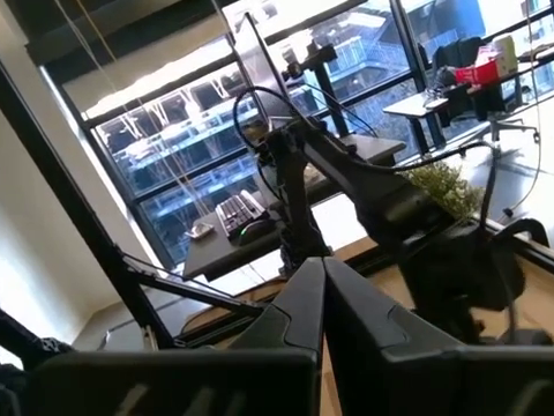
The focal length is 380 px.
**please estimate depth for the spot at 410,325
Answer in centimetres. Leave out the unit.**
6.5

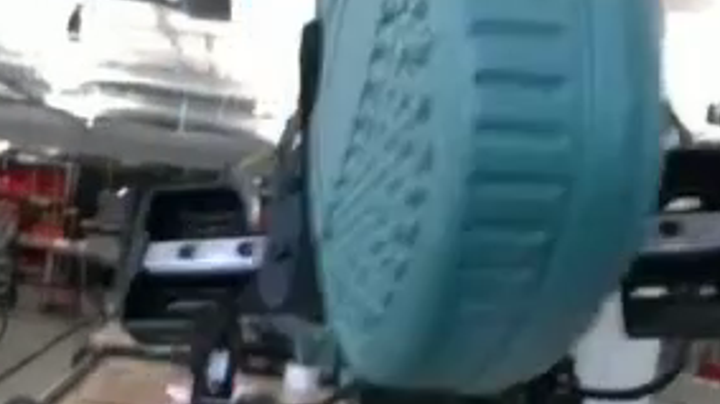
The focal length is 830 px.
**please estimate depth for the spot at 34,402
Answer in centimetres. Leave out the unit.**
170.1

